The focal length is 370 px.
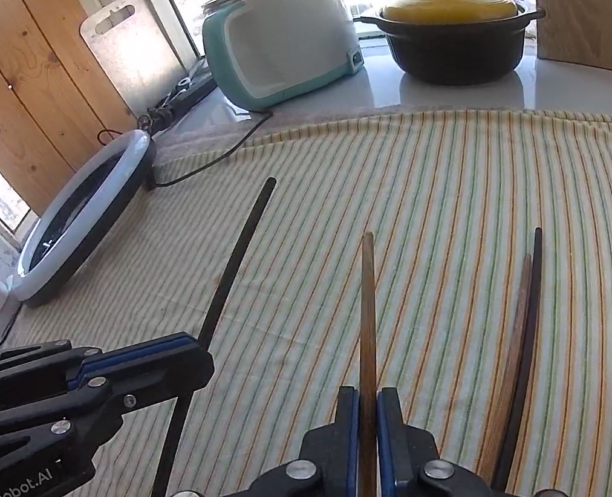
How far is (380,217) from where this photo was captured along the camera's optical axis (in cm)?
24.3

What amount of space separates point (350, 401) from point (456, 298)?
10.9 cm

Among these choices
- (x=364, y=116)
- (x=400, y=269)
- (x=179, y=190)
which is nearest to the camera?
(x=400, y=269)

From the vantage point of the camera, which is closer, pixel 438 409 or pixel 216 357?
pixel 438 409

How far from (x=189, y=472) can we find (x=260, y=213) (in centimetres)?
18.7

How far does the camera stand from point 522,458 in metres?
0.123

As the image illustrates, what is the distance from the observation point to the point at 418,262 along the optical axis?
0.689ft

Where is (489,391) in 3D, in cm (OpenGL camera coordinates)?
(8.5, -6.6, -14.9)

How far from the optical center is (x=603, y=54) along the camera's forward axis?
293 millimetres

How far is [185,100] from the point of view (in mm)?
521

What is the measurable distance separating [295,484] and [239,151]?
32.6 cm

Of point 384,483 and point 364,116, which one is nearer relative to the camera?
point 384,483

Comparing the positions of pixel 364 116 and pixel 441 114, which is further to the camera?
pixel 364 116

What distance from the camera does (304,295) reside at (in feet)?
0.733

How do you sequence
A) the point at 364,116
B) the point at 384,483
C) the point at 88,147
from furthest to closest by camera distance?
the point at 88,147, the point at 364,116, the point at 384,483

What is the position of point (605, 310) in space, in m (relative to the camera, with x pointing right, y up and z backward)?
(0.157, -0.028, -0.147)

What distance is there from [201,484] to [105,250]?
0.854 ft

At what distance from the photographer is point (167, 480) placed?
0.174m

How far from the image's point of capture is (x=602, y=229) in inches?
6.98

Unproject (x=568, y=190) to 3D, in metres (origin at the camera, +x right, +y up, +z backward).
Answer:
(0.174, 0.046, -0.205)

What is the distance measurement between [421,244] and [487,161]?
0.092 m

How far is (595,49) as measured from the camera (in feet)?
0.972
